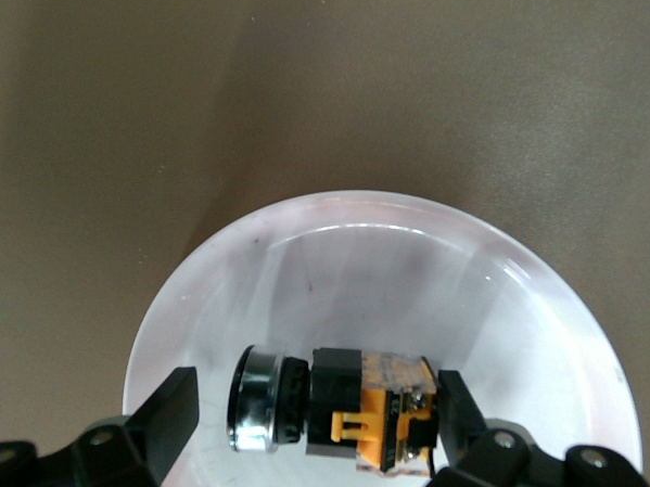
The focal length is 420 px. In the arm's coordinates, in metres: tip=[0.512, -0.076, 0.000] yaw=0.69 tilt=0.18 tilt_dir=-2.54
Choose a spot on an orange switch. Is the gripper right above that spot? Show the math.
Orange switch: at (358, 411)
Going straight down, the gripper lands at: (322, 381)
Gap right in the image ≈ 0.020 m
Gap up in the image ≈ 0.007 m (measured parallel to the ground, though from here the point appears below the landing spot)
Image right, in the arm's axes = (cos(yaw), sin(yaw)) = (cos(0.69), sin(0.69)) = (0.771, 0.637)
Image up, in the arm's axes = (-sin(yaw), cos(yaw)) = (-0.637, 0.771)
Move = gap right × image right + gap up × image up = 0.020 × (0.771, 0.637) + 0.007 × (-0.637, 0.771) = (0.011, 0.018) m
Goal = tip + move = (0.512, -0.076) + (0.011, 0.018) = (0.523, -0.058) m
Length of the move = √(0.011² + 0.018²) = 0.021 m
Lined up (within 0.02 m)? 0.021 ≥ 0.02, so no
